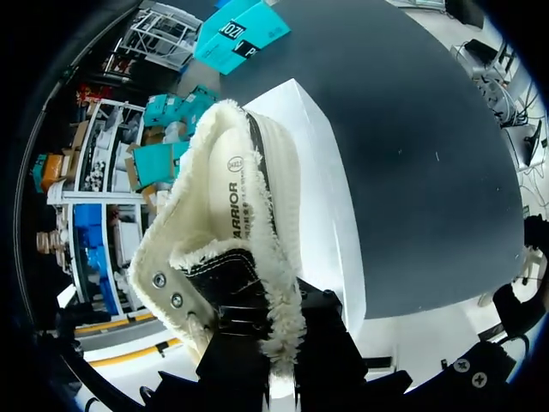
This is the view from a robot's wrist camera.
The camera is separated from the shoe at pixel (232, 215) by one hundred ten millimetres.
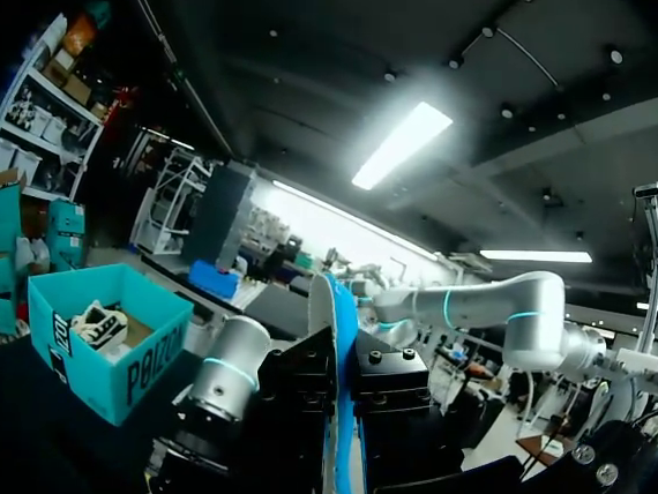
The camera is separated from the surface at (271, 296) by one thousand nine hundred thirty-two millimetres.
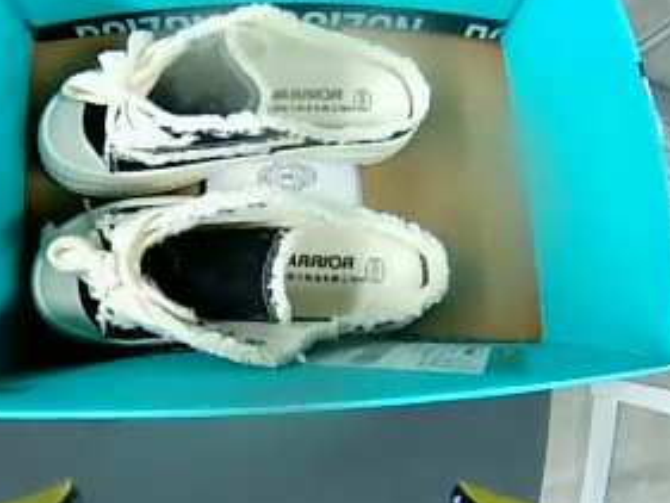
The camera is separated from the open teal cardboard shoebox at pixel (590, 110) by two hundred eighty-four millimetres.
